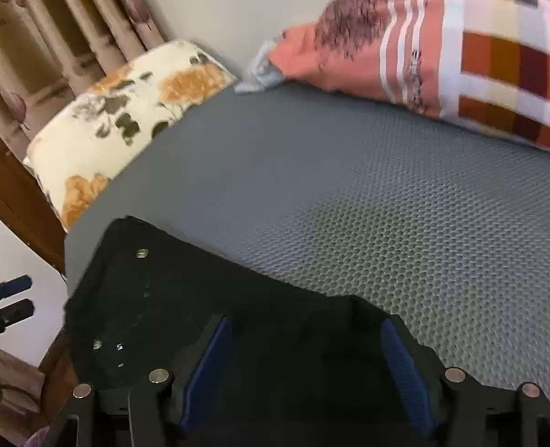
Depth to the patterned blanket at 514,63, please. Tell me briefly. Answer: The distance between the lens and the patterned blanket at 514,63 is 6.2 in.
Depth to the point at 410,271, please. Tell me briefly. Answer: The distance between the lens and the point at 410,271 is 7.2 in.
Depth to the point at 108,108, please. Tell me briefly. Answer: The distance between the lens and the point at 108,108 is 24.6 in.
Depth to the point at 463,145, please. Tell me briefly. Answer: The distance between the lens and the point at 463,145 is 9.4 in.
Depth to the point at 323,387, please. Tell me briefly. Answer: The distance between the lens and the point at 323,387 is 5.3 in.
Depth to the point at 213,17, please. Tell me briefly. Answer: The distance between the lens and the point at 213,17 is 26.1 in.
